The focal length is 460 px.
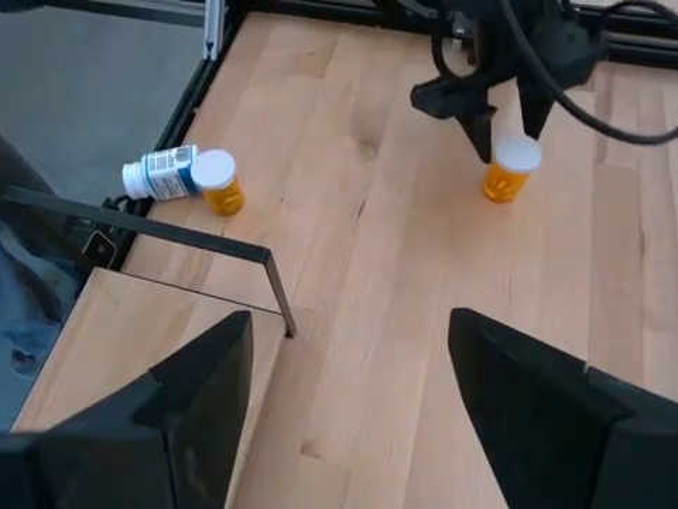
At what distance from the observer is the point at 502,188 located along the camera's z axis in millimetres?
476

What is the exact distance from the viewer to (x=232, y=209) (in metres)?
0.494

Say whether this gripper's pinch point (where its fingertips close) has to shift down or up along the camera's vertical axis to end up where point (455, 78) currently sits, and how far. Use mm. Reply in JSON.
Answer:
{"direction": "up", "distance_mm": 173}

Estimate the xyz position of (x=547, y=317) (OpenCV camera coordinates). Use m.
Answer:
(0.200, 0.060, 0.448)

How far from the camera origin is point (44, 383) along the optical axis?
1.221 ft

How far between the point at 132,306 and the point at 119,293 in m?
0.019

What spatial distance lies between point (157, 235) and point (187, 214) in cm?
22.4

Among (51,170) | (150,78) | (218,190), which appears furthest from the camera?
(150,78)

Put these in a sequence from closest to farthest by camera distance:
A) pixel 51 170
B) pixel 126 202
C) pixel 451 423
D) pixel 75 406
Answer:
1. pixel 75 406
2. pixel 451 423
3. pixel 126 202
4. pixel 51 170

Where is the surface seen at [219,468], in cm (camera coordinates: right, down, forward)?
(-2.1, 3.8, 7.8)

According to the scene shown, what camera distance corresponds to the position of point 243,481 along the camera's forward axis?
1.264 ft

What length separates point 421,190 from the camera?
0.512 meters

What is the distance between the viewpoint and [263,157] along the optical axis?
0.534m

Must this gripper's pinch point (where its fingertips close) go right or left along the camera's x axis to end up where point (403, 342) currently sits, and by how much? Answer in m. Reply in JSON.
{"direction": "right", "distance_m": 0.056}

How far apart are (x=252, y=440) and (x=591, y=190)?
0.437 m

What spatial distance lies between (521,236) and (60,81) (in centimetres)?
177.5

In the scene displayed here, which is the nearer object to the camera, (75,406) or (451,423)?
(75,406)

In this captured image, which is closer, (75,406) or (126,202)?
(75,406)

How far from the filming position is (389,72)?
58.8 centimetres

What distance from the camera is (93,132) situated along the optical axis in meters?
1.497

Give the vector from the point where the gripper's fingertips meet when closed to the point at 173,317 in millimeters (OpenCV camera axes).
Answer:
(-154, 39, 291)

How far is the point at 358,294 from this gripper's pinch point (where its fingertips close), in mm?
350

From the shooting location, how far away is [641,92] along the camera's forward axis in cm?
56.7

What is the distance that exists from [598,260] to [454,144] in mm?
197

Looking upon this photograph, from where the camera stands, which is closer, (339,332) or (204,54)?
(339,332)

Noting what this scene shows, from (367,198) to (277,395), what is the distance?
22.9 centimetres

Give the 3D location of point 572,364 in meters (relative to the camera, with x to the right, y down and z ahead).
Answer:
(0.038, 0.018, 0.076)
